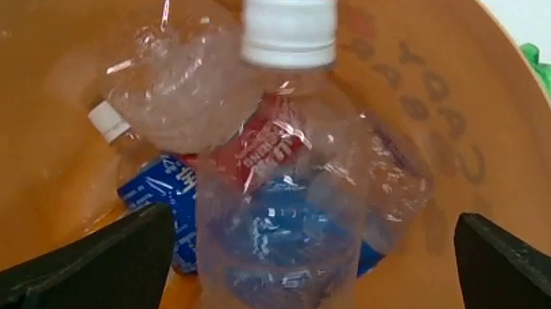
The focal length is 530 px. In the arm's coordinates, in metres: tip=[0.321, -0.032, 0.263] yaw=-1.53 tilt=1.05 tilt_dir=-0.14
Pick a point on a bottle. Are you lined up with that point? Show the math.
Bottle: pixel (284, 184)
Going straight down, the gripper lands at: (261, 226)
Error right in the image: about 0.008 m
Error up in the image: about 0.019 m
Image right, in the arm's axes = (cos(yaw), sin(yaw)) = (cos(-1.53), sin(-1.53)) = (0.041, -0.999)
Image up, in the arm's axes = (-sin(yaw), cos(yaw)) = (0.999, 0.041)
Move = error right * image right + error up * image up = 0.008 * (0.041, -0.999) + 0.019 * (0.999, 0.041) = (0.019, -0.007) m
Target = tip + move = (0.321, -0.032) + (0.019, -0.007) = (0.340, -0.039) m
Distance to move = sqrt(0.019^2 + (-0.007)^2) = 0.02025 m
Lined up (within 0.02 m)? 0.02025 >= 0.02, so no
